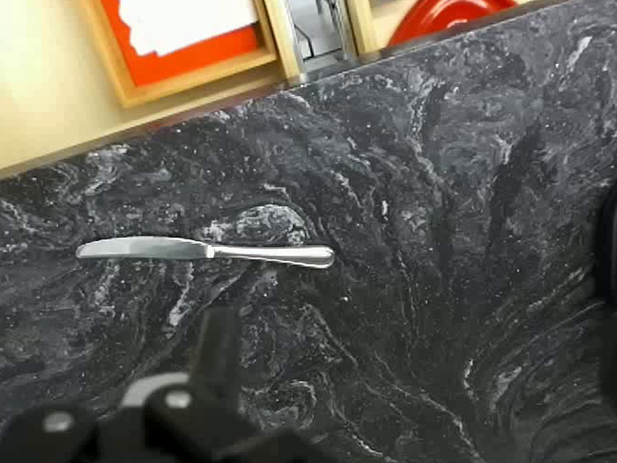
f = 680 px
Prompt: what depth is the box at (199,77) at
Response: 658 mm

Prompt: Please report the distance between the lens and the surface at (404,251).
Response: 644 mm

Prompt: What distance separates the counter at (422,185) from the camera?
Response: 619 mm

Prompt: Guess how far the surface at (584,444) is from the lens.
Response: 786 mm

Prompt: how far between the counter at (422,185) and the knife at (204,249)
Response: 205 mm

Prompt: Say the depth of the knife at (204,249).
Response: 607 mm

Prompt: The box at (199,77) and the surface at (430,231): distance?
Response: 265 mm

